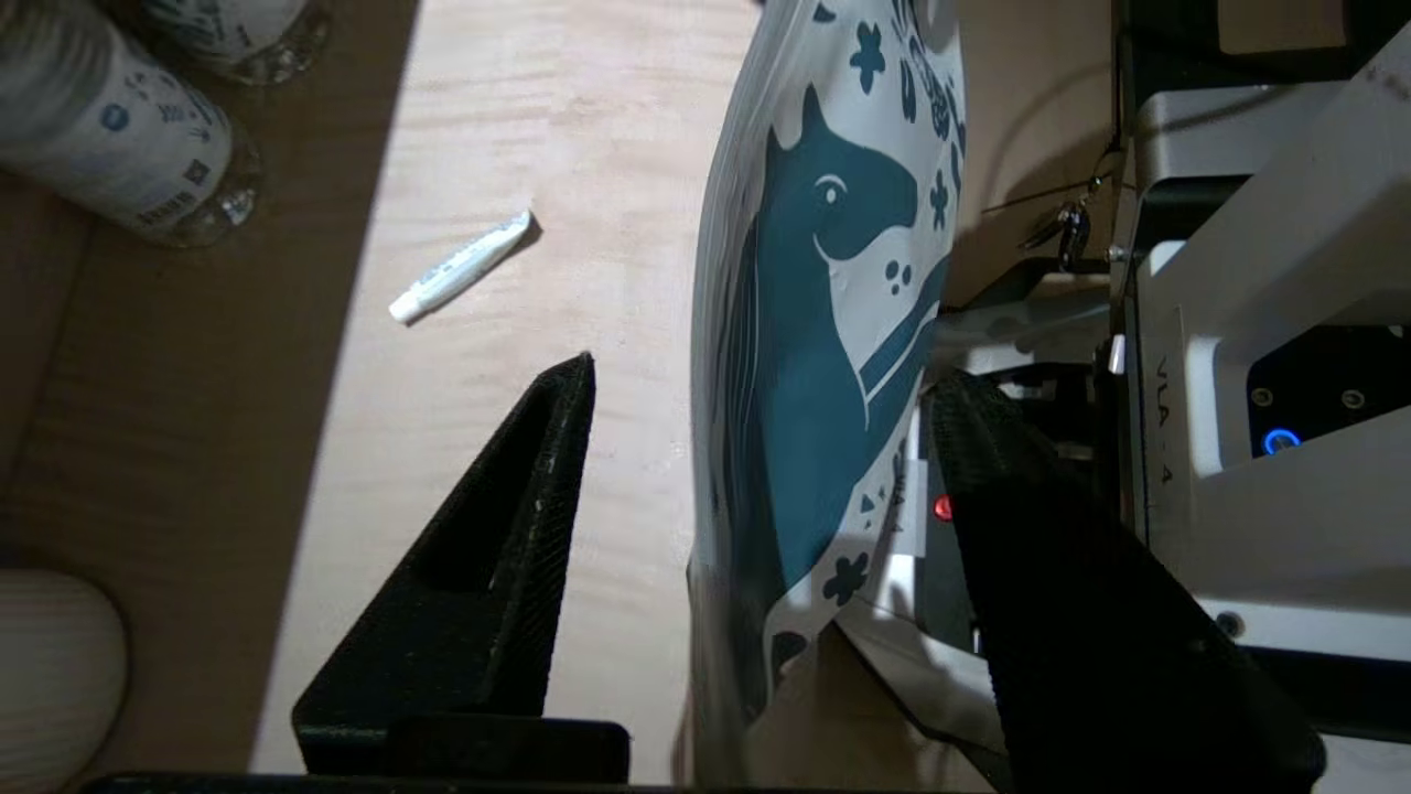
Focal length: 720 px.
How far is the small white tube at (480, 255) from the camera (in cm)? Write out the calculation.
True span ≈ 7.3 cm
Opposite edges: (394, 318), (535, 217)
Span in pixels = √((535 − 394)² + (318 − 217)²) = 173 px
Depth = focal length × true span / span in pixels = 720 × 7.3 / 173 = 30.4 cm
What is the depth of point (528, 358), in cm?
29.7
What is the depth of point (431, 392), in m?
0.30
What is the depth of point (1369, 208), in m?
0.20
